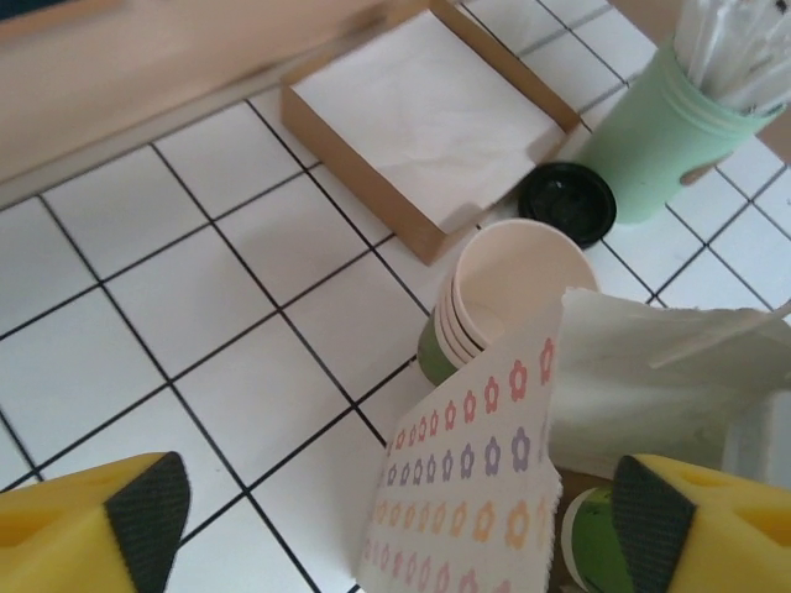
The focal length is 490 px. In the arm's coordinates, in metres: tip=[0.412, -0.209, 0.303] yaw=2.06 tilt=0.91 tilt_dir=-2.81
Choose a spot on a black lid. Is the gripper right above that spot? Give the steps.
Black lid: pixel (564, 197)
Spot straight below the gripper: (319, 511)
Offset right in the picture ~ 0.217 m
Offset up in the picture ~ 0.284 m
Picture right, in the arm's axes = (cos(yaw), sin(yaw)) = (cos(2.06), sin(2.06)) = (-0.470, 0.883)
Picture up, in the arm's axes = (-sin(yaw), cos(yaw)) = (-0.883, -0.470)
Move = offset right * picture right + offset up * picture up = 0.217 * (-0.470, 0.883) + 0.284 * (-0.883, -0.470) = (-0.353, 0.058) m
New position = tip + move = (0.412, -0.209) + (-0.353, 0.058) = (0.059, -0.151) m
Distance to move = sqrt((-0.353)**2 + 0.058**2) = 0.358 m
Lined up (within 0.02 m)? 0.358 >= 0.02, so no
